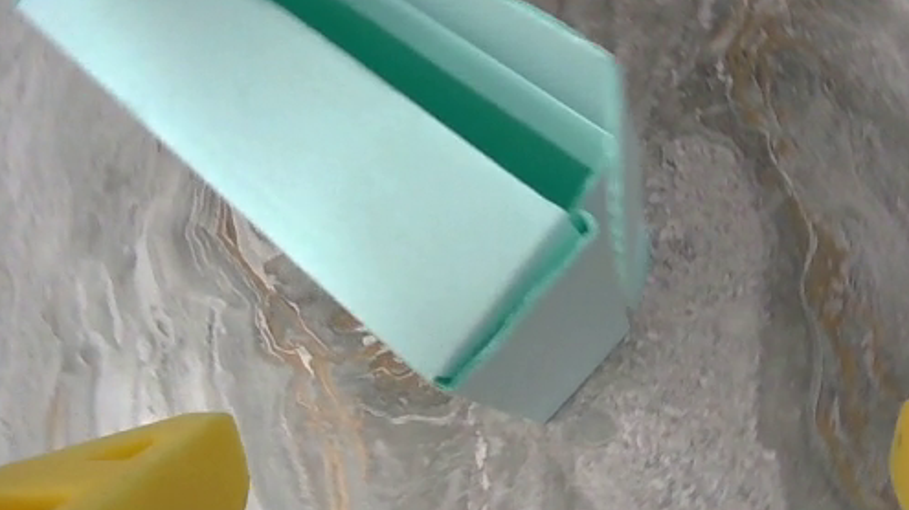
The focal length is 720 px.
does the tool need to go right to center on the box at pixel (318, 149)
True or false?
False
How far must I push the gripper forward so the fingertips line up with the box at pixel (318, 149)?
6.3 centimeters
